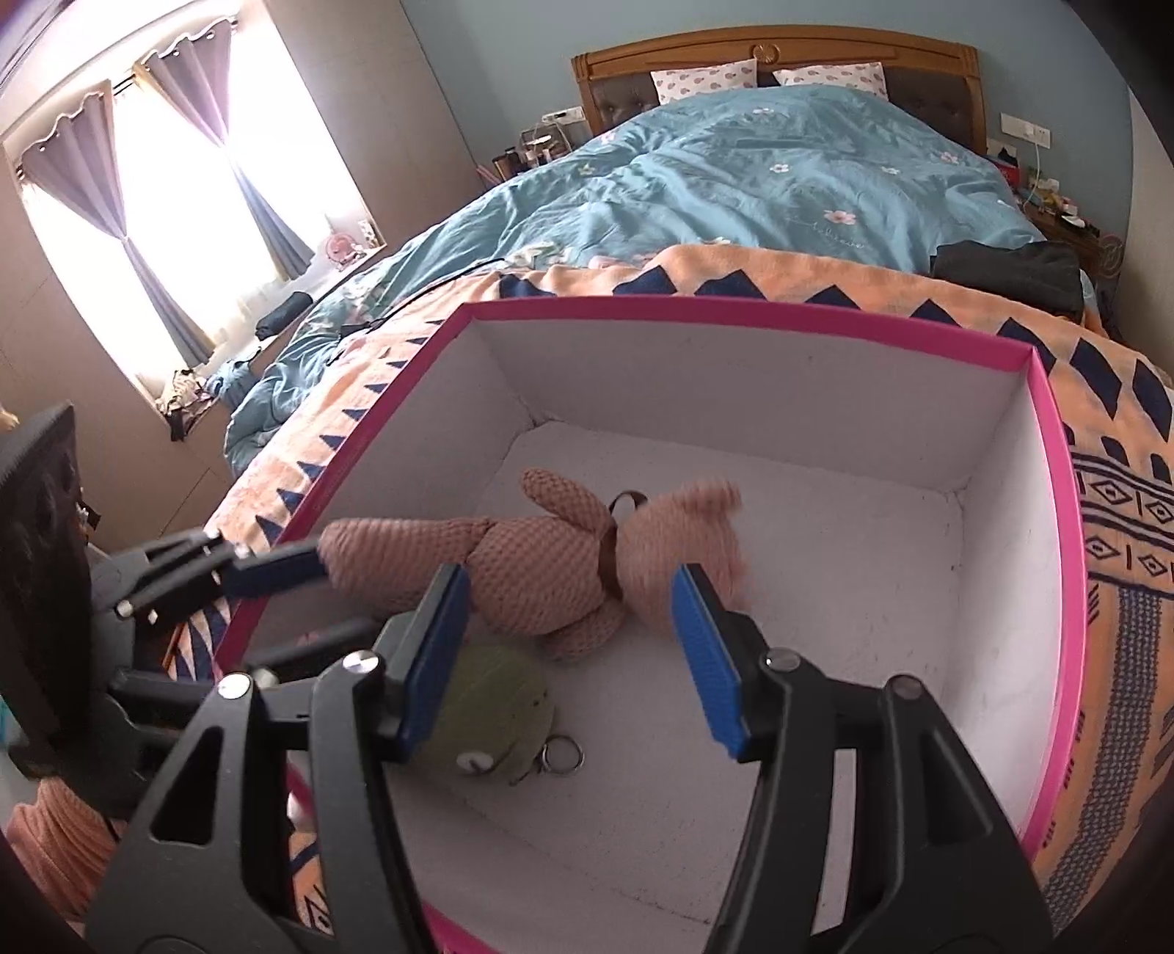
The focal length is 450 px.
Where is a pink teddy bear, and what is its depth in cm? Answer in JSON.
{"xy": [564, 577], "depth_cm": 18.6}
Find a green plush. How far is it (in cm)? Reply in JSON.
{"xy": [495, 720], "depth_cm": 15.4}
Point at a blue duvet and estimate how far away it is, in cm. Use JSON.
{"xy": [817, 170], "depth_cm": 74.5}
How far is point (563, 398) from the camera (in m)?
0.274
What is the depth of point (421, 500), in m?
0.241
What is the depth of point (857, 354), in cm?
15.7
